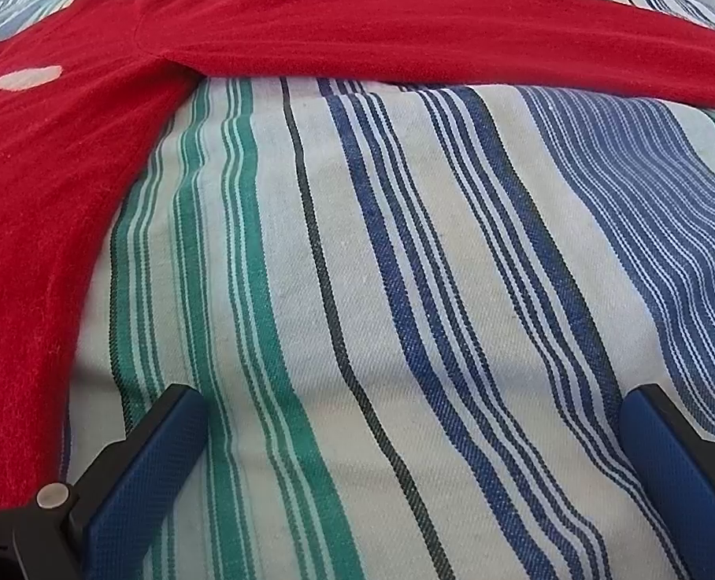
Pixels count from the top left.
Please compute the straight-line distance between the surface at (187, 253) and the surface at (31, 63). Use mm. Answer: 250 mm
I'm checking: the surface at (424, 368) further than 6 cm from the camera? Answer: Yes
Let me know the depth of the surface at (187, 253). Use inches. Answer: 4.7 in
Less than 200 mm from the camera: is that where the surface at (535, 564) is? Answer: Yes
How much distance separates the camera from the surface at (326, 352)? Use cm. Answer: 9.6 cm
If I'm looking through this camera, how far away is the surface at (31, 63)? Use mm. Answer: 238 mm
